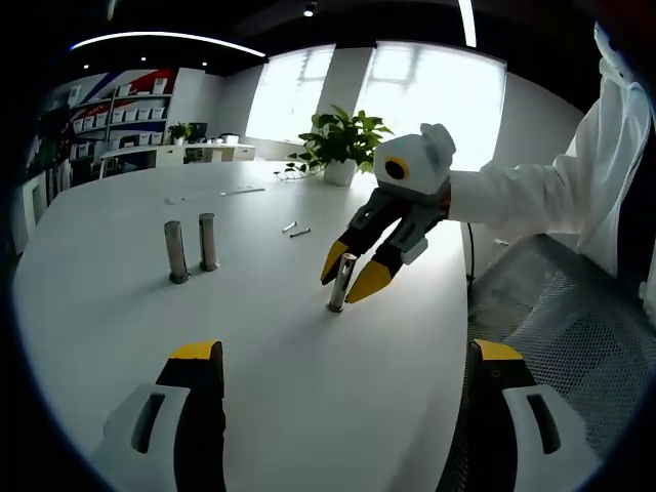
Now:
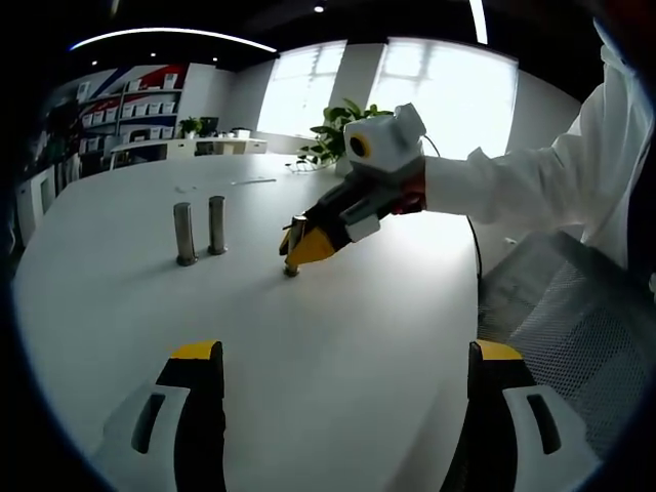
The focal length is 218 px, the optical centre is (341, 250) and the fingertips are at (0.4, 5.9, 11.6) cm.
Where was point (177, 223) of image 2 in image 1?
[169, 241]
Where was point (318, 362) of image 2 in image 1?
[315, 373]
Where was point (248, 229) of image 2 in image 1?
[239, 241]
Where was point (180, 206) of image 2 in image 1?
[171, 225]
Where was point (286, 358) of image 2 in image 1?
[284, 370]
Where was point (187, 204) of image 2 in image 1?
[177, 223]
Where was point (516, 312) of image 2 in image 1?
[507, 312]
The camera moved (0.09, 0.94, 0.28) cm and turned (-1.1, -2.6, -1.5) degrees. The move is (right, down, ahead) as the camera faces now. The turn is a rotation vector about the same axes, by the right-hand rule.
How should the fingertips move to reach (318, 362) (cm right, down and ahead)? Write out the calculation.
Match in image 1: (315, 373)
Lens distortion: too large to triangulate
Estimated depth ≈ 14.5 cm
Right of the camera ≈ -1.7 cm
Down from the camera ≈ 8.2 cm
Offset = (right, down, depth) − fingertips = (-1.7, 8.2, 14.5) − (0.4, 5.9, 11.6) = (-2.1, 2.3, 2.9) cm
Between the fingers? no
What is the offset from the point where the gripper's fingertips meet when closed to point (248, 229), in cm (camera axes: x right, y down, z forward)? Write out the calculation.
Match in image 1: (239, 241)
Lens distortion: small
Without the rotation = (239, 241) rotated by (1.1, 2.6, 1.5) degrees = (251, 235)
Shift in y = 235 − 229 = 6 px, too small to triangulate
Estimated depth ≈ 29.8 cm
Right of the camera ≈ -13.6 cm
Down from the camera ≈ -3.2 cm
Offset = (right, down, depth) − fingertips = (-13.6, -3.2, 29.8) − (0.4, 5.9, 11.6) = (-14.0, -9.1, 18.2) cm
Between the fingers? no
